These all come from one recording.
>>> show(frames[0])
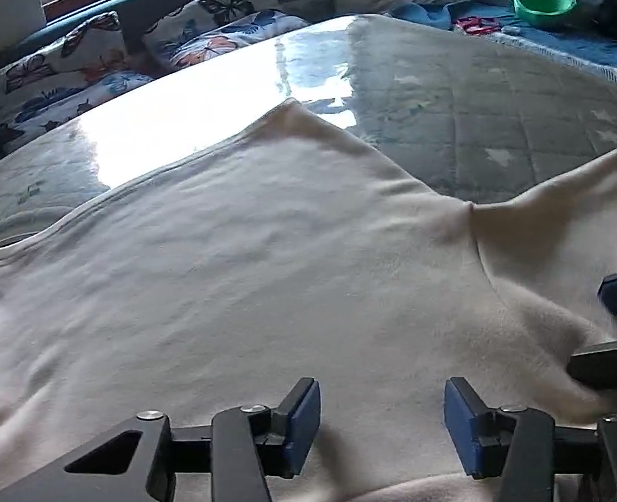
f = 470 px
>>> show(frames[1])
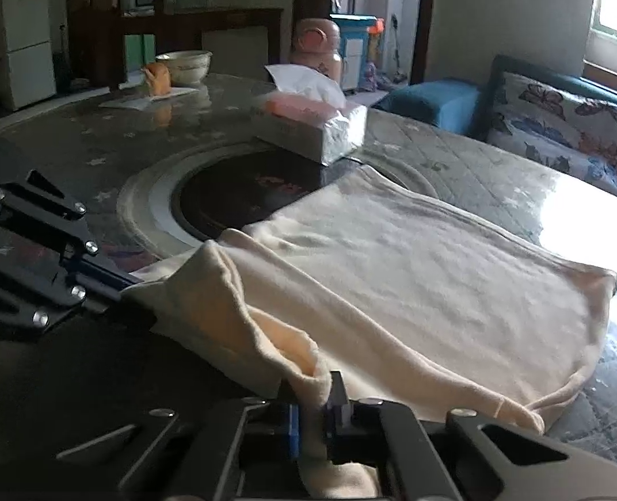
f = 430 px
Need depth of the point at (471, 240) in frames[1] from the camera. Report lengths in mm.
about 357 mm
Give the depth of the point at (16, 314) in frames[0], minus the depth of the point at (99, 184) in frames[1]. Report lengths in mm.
-175 mm
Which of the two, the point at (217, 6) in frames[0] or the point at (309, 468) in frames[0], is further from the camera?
the point at (217, 6) in frames[0]
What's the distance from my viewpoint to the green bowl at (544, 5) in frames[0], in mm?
about 1502 mm
